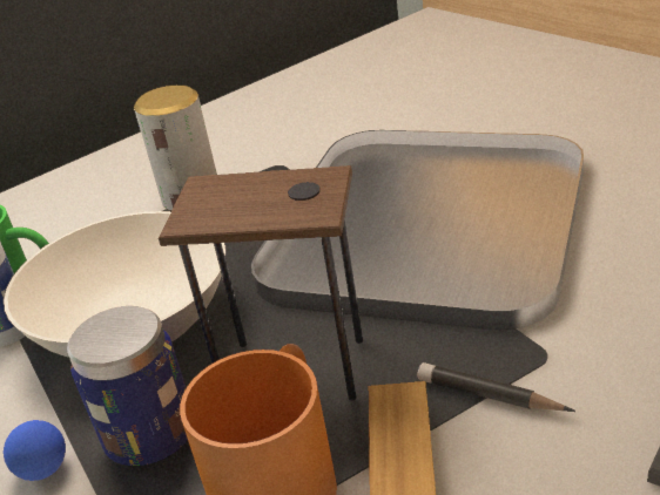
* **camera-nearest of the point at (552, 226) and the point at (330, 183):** point at (330, 183)
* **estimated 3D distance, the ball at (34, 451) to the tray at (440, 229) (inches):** 16.3
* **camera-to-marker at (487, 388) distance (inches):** 23.9
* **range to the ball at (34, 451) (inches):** 23.1
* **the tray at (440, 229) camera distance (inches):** 31.6
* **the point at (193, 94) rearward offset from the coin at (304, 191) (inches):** 11.0
